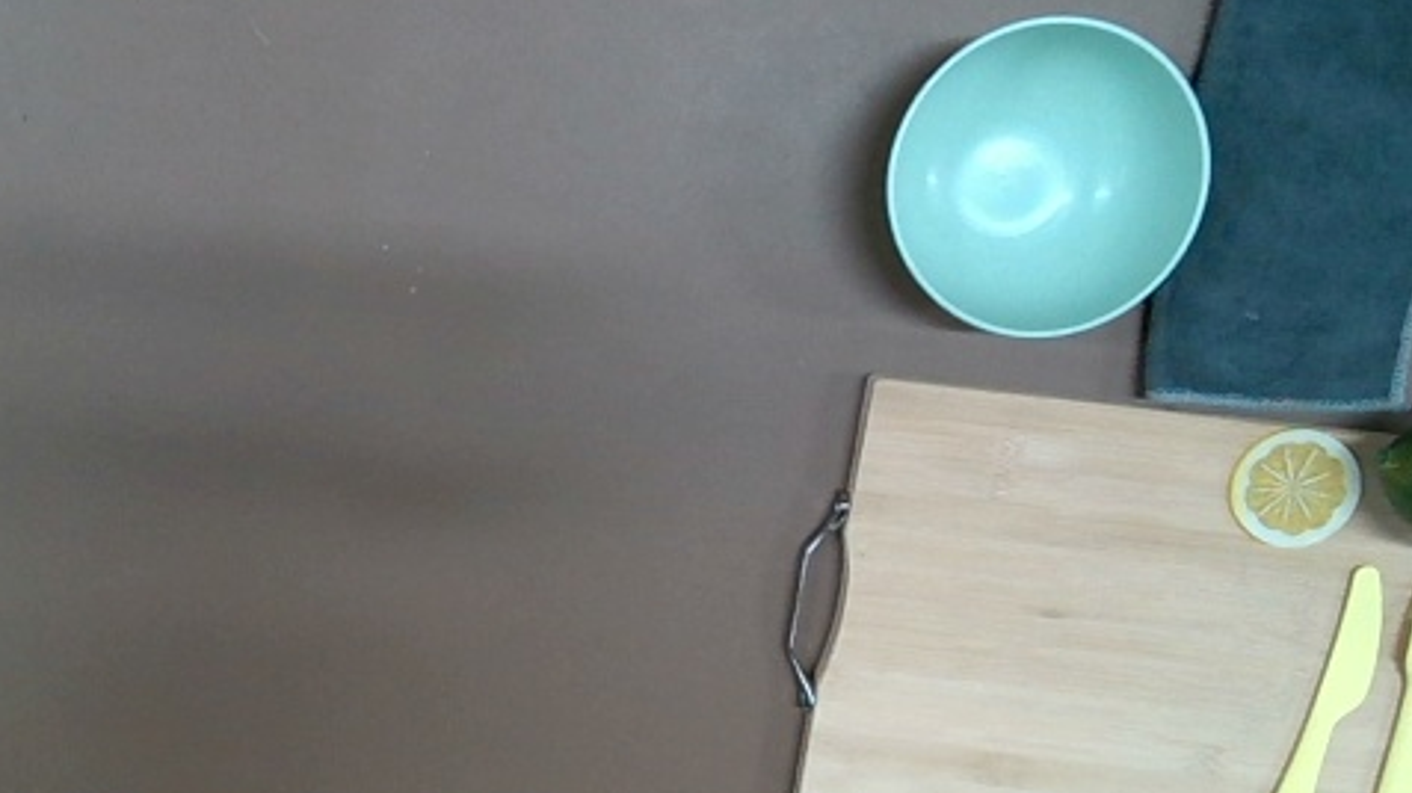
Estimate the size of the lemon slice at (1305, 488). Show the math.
Actual span ≈ 5.9 cm
Edges: (1229, 488), (1360, 488)
Span in the image = 1360 - 1229 = 131 px
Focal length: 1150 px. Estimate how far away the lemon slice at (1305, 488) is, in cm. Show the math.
Distance = focal length * actual span / span in the image = 1150 * 5.9 / 131 = 51.8 cm
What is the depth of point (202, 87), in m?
0.548
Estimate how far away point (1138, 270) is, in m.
0.495
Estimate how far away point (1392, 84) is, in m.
0.508
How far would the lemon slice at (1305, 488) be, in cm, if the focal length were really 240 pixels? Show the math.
Distance = focal length * actual span / span in the image = 240 * 5.9 / 131 = 10.8 cm
